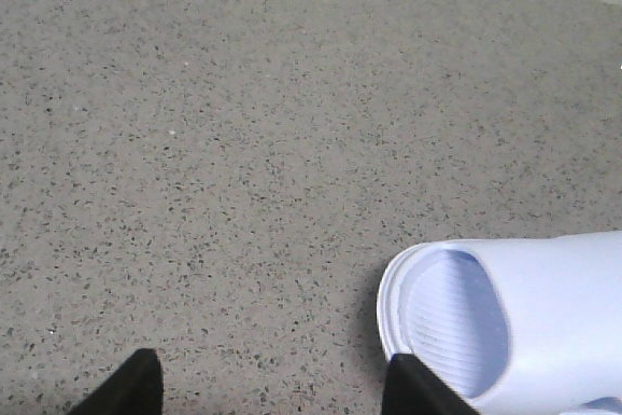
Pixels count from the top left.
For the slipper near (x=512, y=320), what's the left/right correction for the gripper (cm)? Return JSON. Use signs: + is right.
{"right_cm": 9.8}

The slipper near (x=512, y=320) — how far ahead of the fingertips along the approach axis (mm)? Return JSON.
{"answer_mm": 95}

